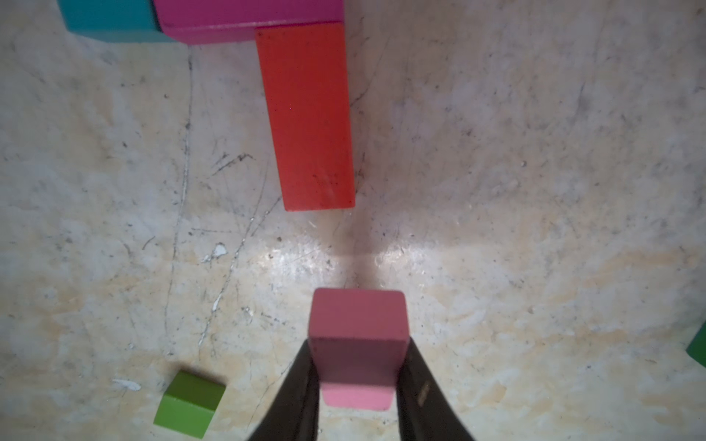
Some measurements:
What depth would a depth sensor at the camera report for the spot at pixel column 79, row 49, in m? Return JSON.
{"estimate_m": 0.098}

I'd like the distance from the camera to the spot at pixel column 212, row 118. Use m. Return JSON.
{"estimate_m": 0.107}

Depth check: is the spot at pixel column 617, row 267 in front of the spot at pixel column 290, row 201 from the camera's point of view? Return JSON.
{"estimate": false}

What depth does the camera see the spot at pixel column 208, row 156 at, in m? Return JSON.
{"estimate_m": 0.112}

